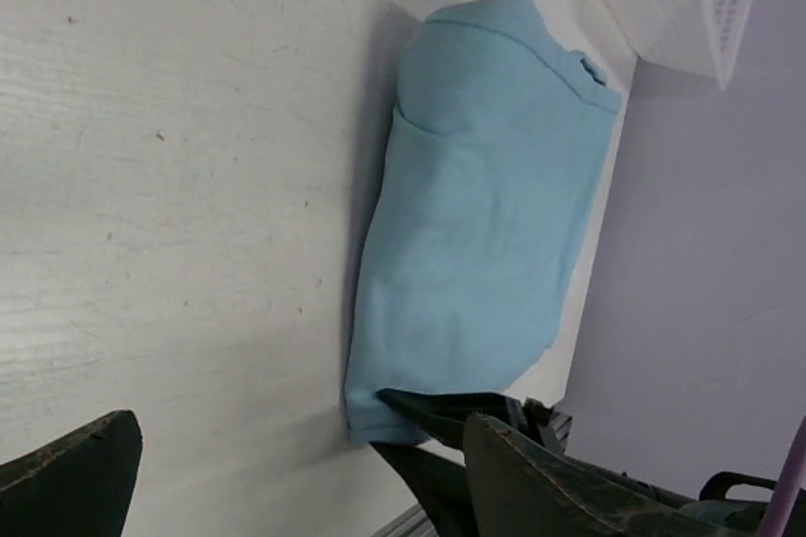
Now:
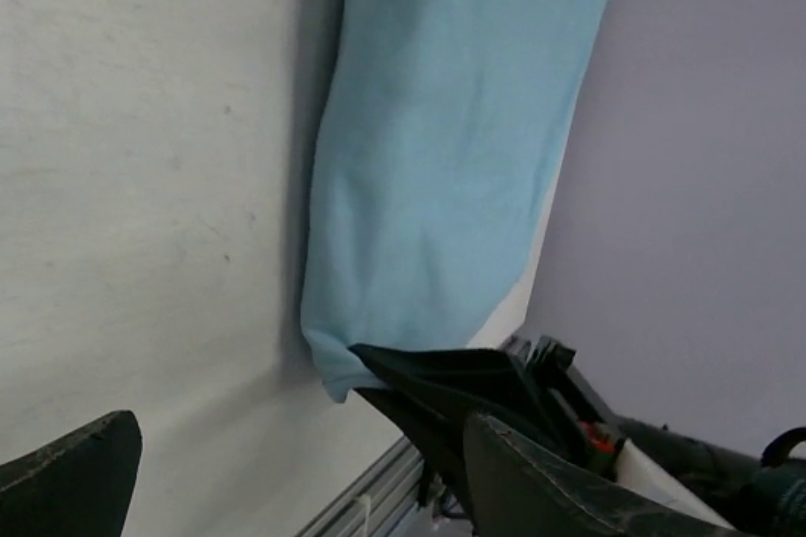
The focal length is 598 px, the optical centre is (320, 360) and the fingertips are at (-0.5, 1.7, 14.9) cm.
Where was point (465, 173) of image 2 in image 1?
[490, 264]
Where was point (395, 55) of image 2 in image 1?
[419, 193]
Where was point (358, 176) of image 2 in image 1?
[390, 276]
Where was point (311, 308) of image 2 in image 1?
[352, 374]
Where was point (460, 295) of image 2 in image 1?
[488, 359]
